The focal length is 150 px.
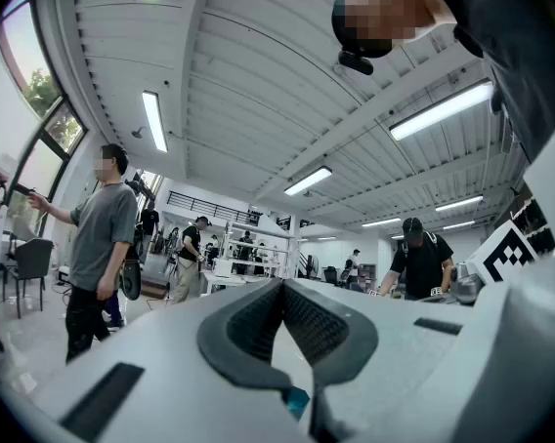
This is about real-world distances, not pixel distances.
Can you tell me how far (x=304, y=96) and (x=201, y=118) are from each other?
1509 millimetres

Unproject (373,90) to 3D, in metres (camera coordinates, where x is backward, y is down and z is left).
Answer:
(-1.051, -1.411, -1.054)

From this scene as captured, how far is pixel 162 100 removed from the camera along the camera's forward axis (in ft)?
4.42

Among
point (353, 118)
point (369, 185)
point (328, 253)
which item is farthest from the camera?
point (328, 253)

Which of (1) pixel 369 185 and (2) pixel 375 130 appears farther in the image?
(1) pixel 369 185

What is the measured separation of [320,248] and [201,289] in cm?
474.0

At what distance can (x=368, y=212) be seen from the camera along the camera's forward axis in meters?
4.33

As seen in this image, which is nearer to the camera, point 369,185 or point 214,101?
point 214,101

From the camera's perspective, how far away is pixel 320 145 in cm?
192.5

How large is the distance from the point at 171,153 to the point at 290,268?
4.31 m

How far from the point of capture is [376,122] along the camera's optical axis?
1444 millimetres

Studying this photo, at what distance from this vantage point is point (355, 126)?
141.8cm

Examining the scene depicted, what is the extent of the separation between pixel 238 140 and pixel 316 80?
4.885 feet

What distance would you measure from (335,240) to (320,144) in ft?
14.77

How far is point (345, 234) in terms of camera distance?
5.45m

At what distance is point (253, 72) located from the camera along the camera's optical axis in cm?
109.3

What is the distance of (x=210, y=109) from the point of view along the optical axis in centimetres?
158.6

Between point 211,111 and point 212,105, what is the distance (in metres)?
0.11

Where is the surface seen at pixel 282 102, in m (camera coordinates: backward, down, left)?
(-1.444, -1.428, -0.060)

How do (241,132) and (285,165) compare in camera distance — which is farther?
(285,165)

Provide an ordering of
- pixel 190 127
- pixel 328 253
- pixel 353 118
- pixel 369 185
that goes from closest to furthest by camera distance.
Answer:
pixel 353 118 → pixel 190 127 → pixel 369 185 → pixel 328 253

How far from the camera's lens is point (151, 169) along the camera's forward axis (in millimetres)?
2902

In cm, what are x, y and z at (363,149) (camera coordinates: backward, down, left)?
(-196.8, -113.0, -138.7)
